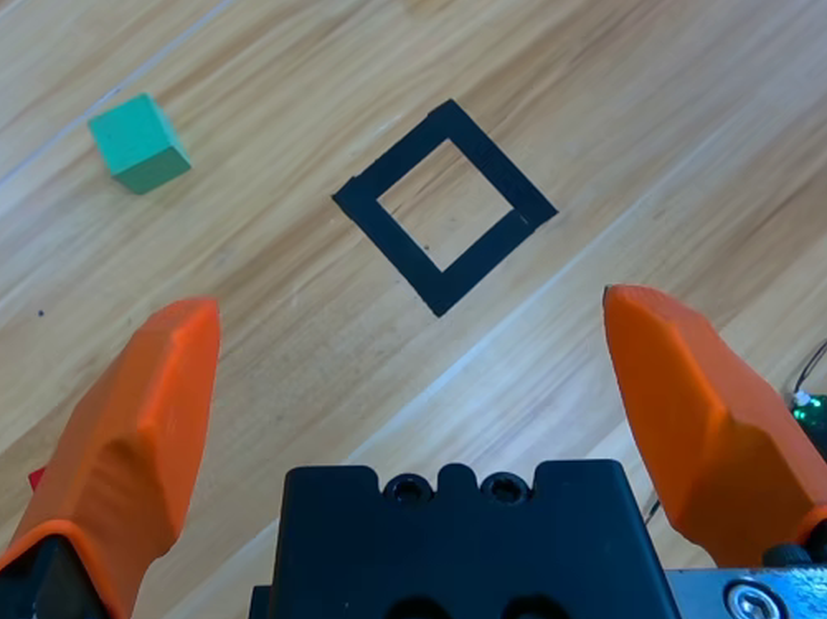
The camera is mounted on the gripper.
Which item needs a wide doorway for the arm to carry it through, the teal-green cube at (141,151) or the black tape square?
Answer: The black tape square
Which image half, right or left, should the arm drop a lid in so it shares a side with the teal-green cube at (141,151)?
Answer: Left
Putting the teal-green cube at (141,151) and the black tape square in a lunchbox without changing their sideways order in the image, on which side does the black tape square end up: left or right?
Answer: Right
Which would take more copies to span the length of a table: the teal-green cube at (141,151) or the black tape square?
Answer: The teal-green cube
